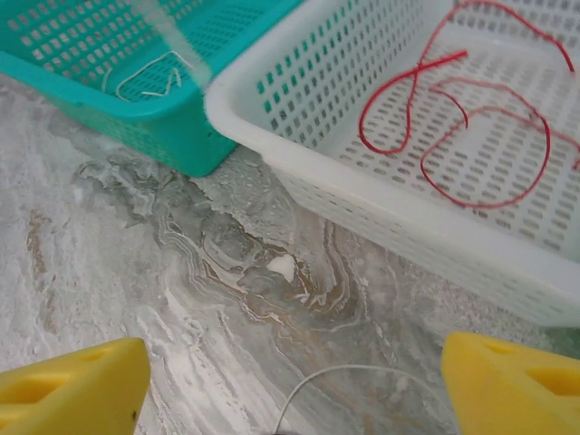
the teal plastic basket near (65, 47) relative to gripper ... left: 9.0 in / up: 3.0 in / forward: 12.8 in
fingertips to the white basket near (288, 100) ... 7.6 in
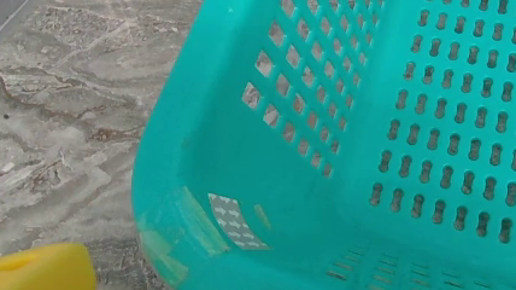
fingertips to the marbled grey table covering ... 7.8 in
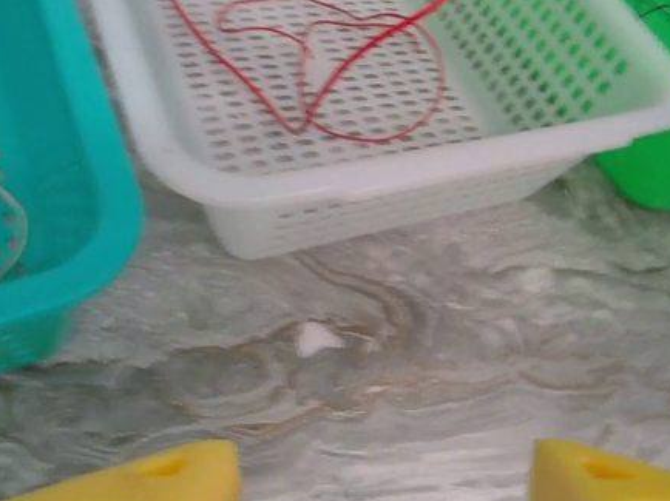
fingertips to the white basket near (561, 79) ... 12.2 in
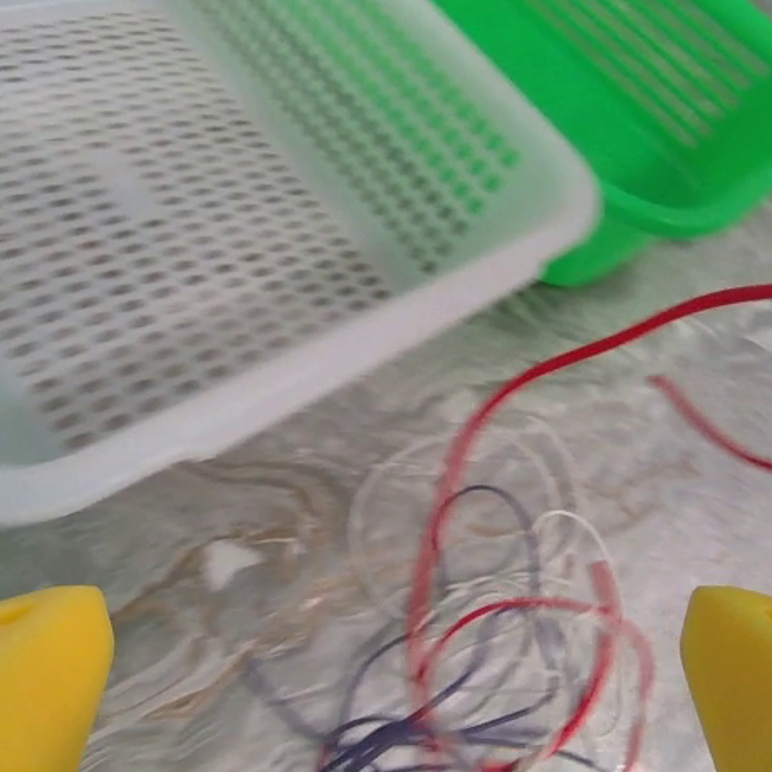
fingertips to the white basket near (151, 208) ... 11.1 in
